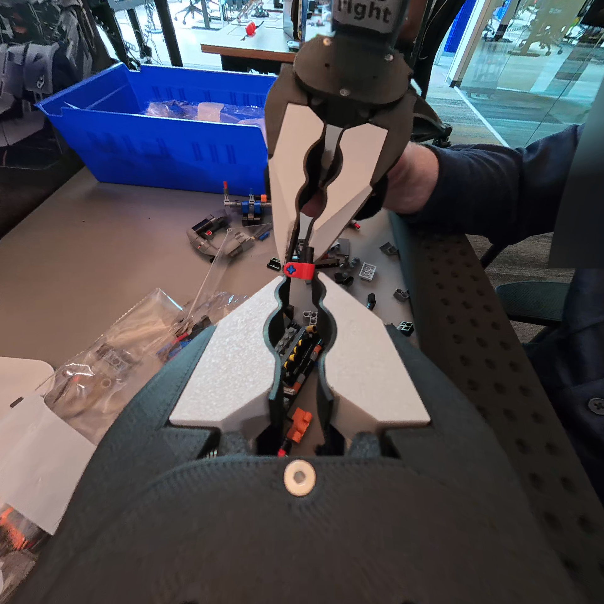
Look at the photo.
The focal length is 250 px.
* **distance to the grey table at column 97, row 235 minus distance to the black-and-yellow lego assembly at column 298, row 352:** 11.2 cm
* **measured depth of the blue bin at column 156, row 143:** 33.7 cm
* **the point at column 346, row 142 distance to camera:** 15.1 cm
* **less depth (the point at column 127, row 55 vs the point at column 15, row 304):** The point at column 15, row 304
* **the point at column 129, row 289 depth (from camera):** 28.2 cm
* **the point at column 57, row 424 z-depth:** 16.3 cm
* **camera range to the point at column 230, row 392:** 7.0 cm
